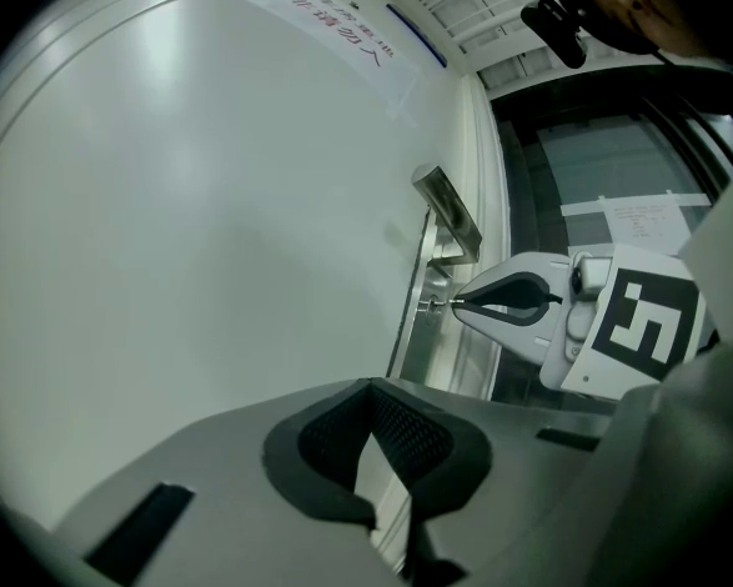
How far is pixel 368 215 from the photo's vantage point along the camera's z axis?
0.556 ft

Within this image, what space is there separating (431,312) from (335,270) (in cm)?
12.9

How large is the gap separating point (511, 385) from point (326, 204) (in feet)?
1.756

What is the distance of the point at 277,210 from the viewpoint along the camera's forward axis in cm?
11.8

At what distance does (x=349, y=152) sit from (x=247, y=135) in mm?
90

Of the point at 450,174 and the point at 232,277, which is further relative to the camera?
the point at 450,174

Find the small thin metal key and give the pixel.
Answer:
[447, 302]

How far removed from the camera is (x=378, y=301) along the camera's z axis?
0.180 m

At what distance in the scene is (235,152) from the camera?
9.4 centimetres

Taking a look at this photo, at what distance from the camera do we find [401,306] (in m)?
0.201

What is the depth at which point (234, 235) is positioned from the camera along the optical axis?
102mm

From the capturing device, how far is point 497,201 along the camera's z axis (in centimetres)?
31.2

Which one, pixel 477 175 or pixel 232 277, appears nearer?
pixel 232 277

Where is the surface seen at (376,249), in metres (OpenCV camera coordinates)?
(0.009, -0.042, 0.176)

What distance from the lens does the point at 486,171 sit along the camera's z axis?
31.2cm

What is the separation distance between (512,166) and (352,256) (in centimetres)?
78.5

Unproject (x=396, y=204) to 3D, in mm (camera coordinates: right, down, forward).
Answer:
(33, -98, 193)

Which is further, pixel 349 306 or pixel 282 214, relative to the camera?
pixel 349 306
